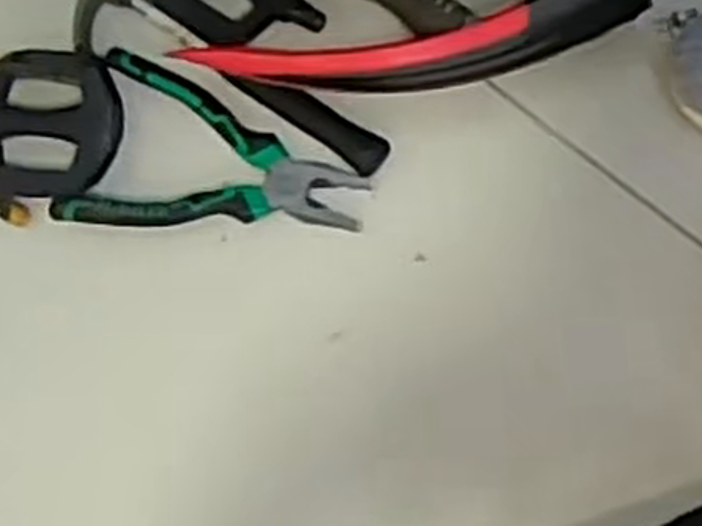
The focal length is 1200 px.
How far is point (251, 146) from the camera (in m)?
0.74
